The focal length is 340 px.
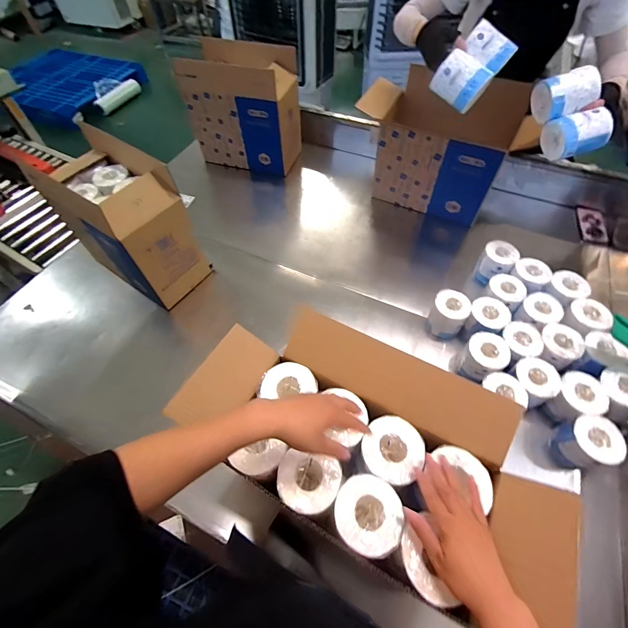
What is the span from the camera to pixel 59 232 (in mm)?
1815

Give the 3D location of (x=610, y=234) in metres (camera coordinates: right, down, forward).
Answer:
(1.103, -0.305, 1.259)

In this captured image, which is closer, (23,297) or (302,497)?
(302,497)

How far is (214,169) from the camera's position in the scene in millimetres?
1553

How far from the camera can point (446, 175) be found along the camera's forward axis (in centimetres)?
114.4

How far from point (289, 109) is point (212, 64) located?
1.075 ft

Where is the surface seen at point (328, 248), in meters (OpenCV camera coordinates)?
(0.053, -0.262, 1.299)

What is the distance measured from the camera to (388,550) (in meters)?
0.50

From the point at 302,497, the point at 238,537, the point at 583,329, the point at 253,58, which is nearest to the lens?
the point at 302,497

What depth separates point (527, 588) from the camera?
1.469ft

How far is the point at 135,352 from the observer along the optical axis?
1045mm

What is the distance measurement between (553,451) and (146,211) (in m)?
1.20

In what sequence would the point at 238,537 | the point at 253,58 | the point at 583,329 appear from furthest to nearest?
the point at 253,58 → the point at 583,329 → the point at 238,537

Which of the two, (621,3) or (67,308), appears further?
(67,308)

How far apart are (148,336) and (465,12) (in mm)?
1465

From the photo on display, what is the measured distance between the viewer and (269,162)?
1453mm

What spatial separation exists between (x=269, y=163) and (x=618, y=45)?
1.19 m

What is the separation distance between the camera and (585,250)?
134.8 centimetres

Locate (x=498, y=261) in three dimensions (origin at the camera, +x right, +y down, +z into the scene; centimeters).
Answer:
(57.6, -16.9, 105.9)

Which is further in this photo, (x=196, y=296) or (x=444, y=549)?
(x=196, y=296)

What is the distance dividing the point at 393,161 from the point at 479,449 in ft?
3.26

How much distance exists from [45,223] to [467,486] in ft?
7.23

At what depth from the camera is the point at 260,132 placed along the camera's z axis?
1330mm
